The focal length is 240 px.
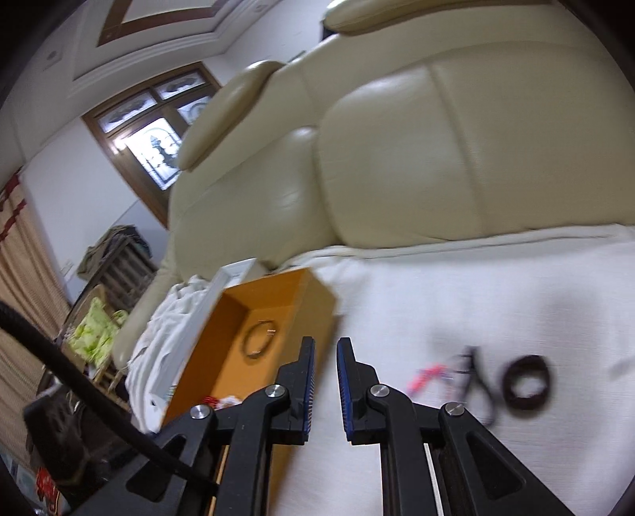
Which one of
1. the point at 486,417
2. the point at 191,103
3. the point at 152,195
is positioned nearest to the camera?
the point at 486,417

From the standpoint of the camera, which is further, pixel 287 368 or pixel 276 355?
pixel 276 355

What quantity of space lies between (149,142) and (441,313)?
11.647ft

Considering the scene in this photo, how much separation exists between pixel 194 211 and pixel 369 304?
2.190 ft

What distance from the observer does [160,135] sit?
229.6cm

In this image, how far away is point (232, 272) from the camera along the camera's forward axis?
1.766 ft

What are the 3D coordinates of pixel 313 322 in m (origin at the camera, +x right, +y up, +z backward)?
(-0.008, -0.045, -0.248)

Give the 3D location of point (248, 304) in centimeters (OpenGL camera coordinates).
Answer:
(-12.2, -4.2, -39.3)

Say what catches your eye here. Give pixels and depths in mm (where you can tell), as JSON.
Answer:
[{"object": "box", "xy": [313, 318], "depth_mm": 249}, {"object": "black hair tie", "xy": [526, 382]}, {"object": "pink bracelet", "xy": [428, 378]}]

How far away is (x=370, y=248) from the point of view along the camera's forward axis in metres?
0.357

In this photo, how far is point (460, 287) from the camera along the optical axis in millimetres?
223

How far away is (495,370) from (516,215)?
174 mm

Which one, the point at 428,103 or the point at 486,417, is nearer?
the point at 486,417

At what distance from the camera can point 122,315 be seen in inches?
46.86

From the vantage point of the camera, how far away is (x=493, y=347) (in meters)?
0.160

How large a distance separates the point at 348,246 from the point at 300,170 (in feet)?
0.565

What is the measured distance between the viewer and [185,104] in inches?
98.30

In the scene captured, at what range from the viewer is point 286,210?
440mm
